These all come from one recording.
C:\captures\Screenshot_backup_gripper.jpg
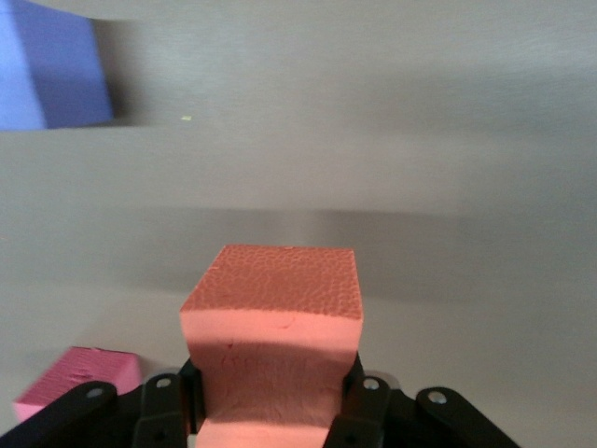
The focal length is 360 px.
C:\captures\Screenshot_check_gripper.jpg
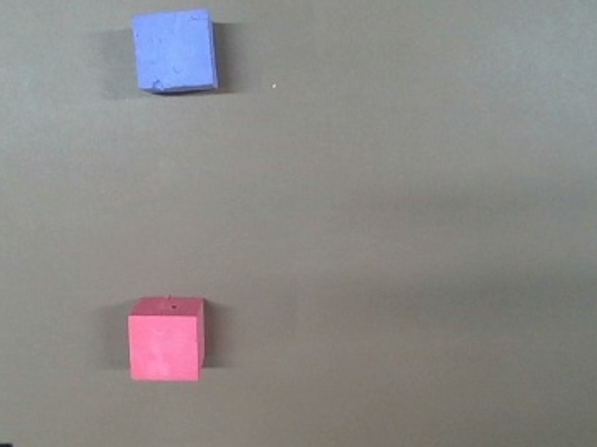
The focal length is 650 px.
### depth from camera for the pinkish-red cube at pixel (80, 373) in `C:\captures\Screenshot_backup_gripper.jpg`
0.285 m

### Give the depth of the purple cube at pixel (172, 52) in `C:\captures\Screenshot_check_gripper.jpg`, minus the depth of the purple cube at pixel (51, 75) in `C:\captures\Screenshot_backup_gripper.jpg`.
0.332 m

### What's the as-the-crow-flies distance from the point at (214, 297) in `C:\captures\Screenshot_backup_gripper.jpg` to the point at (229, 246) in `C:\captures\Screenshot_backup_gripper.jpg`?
0.049 m

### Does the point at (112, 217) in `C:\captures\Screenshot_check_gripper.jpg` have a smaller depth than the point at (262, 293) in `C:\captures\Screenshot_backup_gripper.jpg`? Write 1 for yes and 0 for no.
0

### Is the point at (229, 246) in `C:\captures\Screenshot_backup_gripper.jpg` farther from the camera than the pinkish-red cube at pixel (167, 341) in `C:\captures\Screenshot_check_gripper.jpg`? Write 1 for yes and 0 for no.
0

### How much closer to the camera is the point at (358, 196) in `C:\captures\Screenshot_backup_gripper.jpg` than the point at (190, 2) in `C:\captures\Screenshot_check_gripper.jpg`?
0.331 m

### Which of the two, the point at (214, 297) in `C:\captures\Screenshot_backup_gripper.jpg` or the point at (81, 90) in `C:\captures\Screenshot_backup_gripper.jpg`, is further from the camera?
the point at (81, 90) in `C:\captures\Screenshot_backup_gripper.jpg`

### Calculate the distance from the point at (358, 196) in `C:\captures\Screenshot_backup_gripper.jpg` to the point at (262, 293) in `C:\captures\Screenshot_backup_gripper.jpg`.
0.124 m

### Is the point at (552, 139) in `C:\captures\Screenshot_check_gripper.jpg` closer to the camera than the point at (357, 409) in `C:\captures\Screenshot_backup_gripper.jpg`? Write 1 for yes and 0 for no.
0

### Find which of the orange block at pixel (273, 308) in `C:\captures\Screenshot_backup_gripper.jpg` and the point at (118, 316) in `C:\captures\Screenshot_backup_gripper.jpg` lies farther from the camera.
the point at (118, 316) in `C:\captures\Screenshot_backup_gripper.jpg`

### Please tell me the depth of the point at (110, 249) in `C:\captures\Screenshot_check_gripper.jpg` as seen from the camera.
0.593 m

